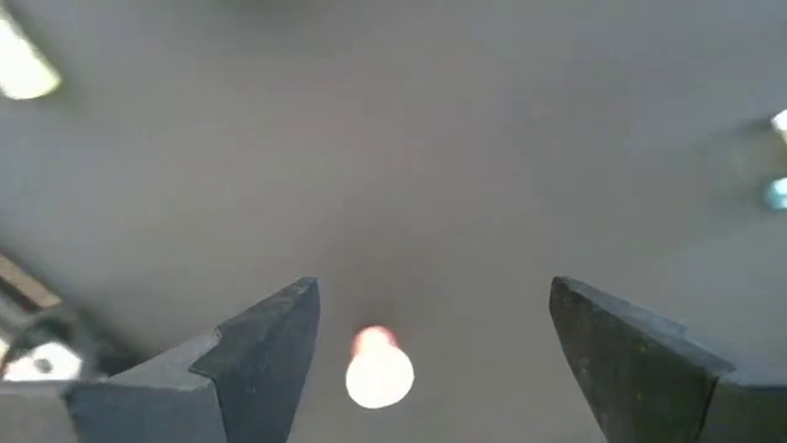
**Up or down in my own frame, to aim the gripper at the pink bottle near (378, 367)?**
Down.

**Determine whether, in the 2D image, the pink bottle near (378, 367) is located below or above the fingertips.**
Below.

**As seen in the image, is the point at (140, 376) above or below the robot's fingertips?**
Below.

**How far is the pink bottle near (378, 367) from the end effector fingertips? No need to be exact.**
9cm.

